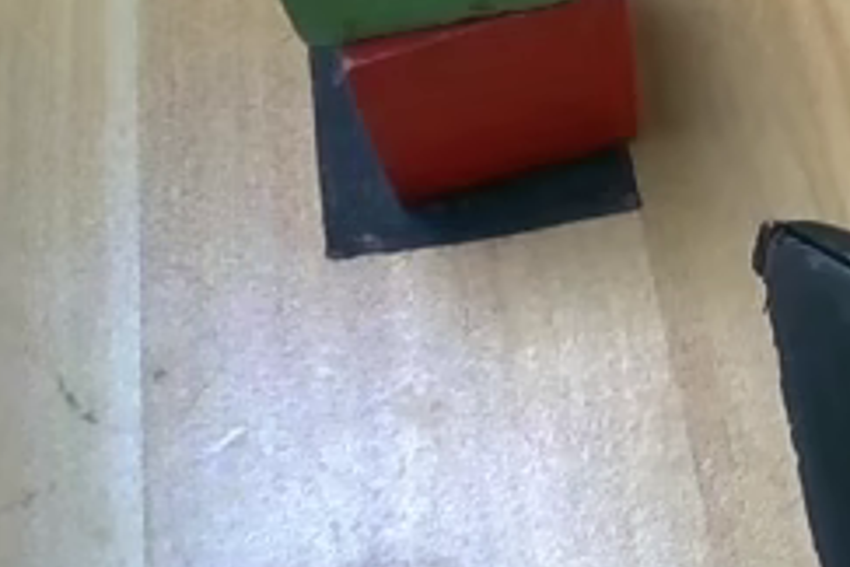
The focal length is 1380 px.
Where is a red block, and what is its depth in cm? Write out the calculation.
Location: (480, 99)
Endpoints: (357, 108), (624, 2)
Size in pixels = √((624 − 357)² + (108 − 2)²) = 287 px
Physical size ≈ 4.0 cm
Depth = focal length × physical size ÷ size in pixels = 1380 × 4.0 ÷ 287 = 19.2 cm
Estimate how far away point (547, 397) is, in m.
0.201
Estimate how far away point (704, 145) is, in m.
0.213
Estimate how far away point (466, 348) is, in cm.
20.8
